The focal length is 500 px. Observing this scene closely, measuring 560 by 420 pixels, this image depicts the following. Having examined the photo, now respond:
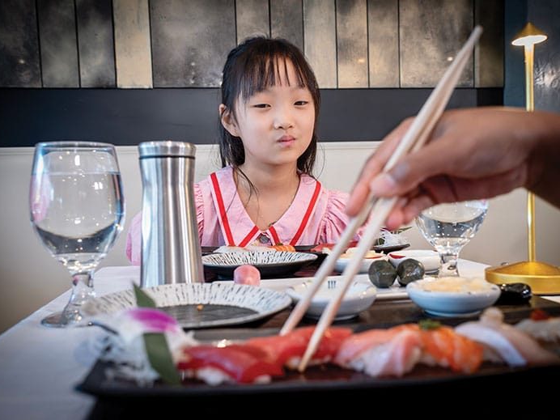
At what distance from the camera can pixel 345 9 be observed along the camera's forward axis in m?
2.85

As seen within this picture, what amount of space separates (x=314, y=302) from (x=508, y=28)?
2903mm

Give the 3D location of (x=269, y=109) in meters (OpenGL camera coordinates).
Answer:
(-0.04, 0.36, -1.79)

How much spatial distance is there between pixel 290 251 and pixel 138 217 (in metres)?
0.59

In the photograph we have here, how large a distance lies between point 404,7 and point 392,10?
0.08 meters

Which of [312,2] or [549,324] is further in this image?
[312,2]

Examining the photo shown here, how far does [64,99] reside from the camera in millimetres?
2707

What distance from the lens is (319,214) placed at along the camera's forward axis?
79.6 inches

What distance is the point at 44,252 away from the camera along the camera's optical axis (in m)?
2.33

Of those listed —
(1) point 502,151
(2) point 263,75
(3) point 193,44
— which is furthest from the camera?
(3) point 193,44

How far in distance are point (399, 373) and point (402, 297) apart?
38 cm

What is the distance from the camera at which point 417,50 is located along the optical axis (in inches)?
115

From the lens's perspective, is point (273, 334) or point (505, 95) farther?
point (505, 95)

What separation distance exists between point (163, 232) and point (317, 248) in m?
0.51

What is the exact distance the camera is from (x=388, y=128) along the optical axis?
299 centimetres

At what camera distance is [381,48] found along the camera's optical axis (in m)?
2.89

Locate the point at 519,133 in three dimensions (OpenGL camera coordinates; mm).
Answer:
(281, 90, -577)

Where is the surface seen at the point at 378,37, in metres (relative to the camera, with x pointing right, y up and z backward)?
(0.57, 1.00, -2.88)

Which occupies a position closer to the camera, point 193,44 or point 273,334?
point 273,334

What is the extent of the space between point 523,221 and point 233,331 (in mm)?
2320

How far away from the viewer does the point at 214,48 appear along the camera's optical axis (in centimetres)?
276

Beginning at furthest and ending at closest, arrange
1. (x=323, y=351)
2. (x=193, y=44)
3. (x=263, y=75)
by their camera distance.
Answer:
(x=193, y=44), (x=263, y=75), (x=323, y=351)

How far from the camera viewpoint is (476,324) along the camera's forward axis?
18.3 inches
